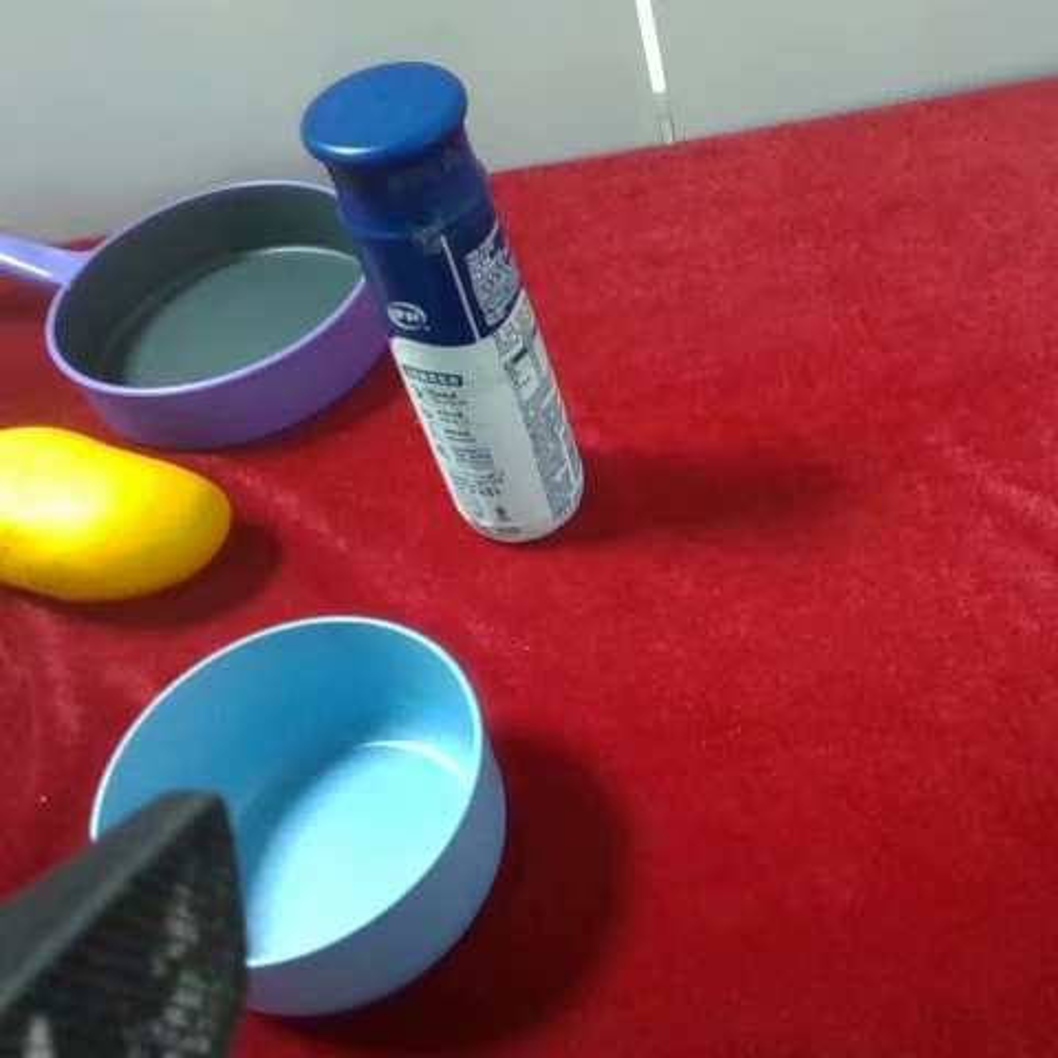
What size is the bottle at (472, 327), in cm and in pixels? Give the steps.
Physical span ≈ 17.7 cm
Opposite edges: (365, 70), (557, 530)
Span in pixels = sqrt((557 - 365)^2 + (530 - 70)^2) = 498 px
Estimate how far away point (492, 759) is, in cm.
40.1
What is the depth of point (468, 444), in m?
0.464
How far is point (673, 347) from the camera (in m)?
0.569
